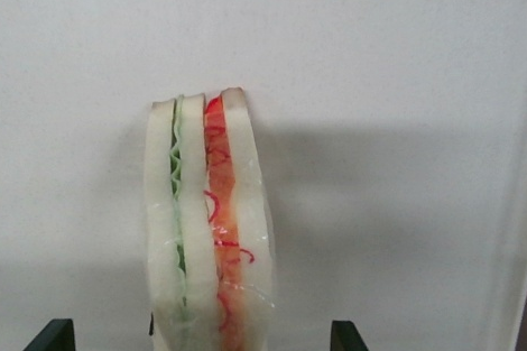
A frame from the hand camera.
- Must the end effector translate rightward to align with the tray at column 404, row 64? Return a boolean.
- true
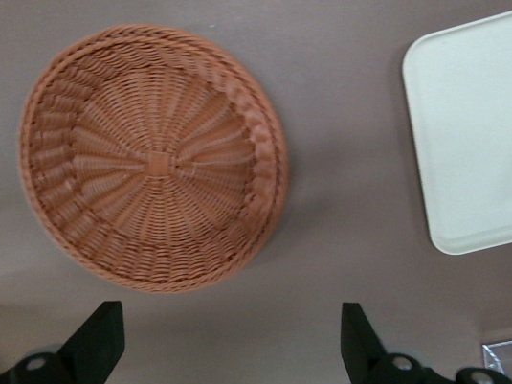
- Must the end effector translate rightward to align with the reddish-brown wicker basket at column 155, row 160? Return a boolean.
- false
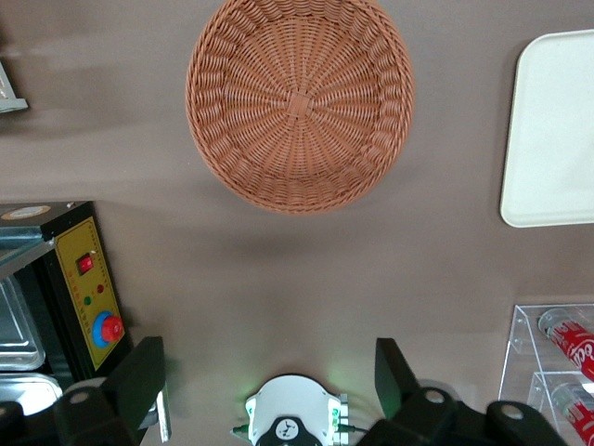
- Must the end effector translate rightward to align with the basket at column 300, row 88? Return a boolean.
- true
